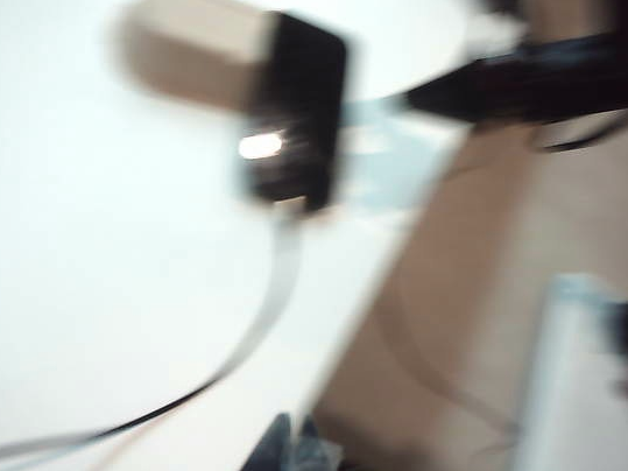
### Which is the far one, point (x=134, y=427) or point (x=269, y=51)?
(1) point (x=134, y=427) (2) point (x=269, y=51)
2

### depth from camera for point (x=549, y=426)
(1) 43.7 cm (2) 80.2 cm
1

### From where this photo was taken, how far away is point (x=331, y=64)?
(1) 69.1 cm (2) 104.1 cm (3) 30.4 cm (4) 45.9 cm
4

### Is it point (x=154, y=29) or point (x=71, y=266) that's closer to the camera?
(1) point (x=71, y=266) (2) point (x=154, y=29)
1

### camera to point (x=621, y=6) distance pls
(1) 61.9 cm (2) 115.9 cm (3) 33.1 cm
3

